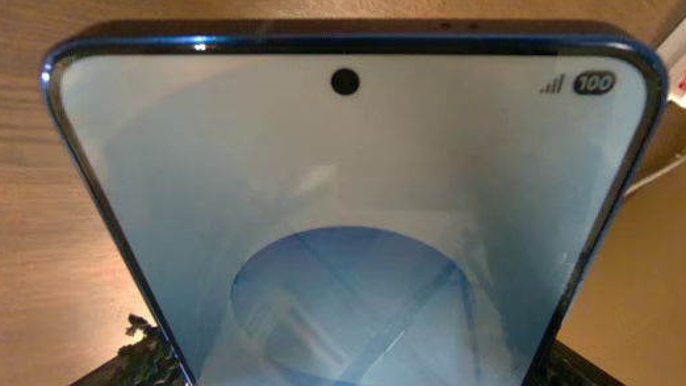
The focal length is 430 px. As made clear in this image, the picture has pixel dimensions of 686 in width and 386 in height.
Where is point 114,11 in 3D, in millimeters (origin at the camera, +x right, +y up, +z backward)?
(-80, 64, -154)

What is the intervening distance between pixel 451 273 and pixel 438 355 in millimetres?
22

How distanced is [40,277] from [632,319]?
0.844 meters

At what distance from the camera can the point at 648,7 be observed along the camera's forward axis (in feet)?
1.040

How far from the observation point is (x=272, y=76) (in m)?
0.056

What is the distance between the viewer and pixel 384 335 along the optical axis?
82 mm

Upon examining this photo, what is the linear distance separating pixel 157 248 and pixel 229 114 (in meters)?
0.030

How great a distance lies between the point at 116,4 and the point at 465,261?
0.493 ft

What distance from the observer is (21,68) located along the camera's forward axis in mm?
153

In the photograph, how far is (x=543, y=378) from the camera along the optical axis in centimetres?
9.0

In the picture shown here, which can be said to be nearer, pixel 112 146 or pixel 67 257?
pixel 112 146

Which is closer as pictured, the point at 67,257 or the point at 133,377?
the point at 133,377

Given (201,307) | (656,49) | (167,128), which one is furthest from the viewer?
(656,49)

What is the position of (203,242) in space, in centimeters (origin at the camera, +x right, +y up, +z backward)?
(-2.3, -0.8, -7.3)

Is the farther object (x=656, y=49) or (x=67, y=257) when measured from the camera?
(x=656, y=49)

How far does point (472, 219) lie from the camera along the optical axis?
0.066 metres

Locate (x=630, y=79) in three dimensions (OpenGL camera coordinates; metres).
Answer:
(0.036, 0.014, -0.051)

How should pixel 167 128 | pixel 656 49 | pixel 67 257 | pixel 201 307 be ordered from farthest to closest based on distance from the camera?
pixel 656 49 → pixel 67 257 → pixel 201 307 → pixel 167 128

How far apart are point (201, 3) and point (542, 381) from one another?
16.7cm

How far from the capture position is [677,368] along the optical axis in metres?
0.659

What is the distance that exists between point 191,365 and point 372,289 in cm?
4.4

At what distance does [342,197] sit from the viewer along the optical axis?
66mm

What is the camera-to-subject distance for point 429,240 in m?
0.069
